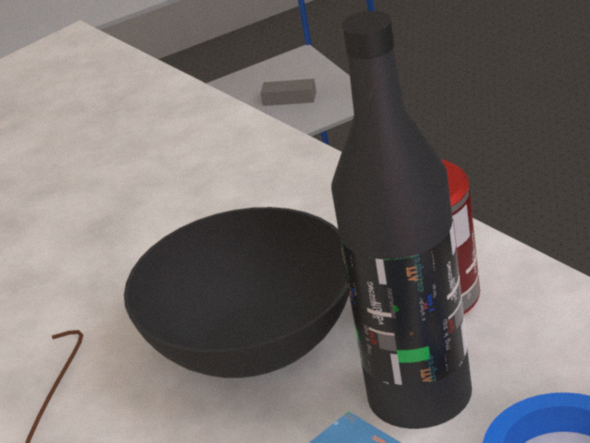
(1) which one closer to camera, the bottle at (398,244) or pixel (290,292)?
Solution: the bottle at (398,244)
(2) Compute the norm of the vector from pixel (448,138) to the bottle at (398,244). Measure in cm.
Solution: 209.9 cm
(3) Distance between pixel (290,292) and the bowl at (240,291) please
Measure in cm.
Solution: 4.3 cm
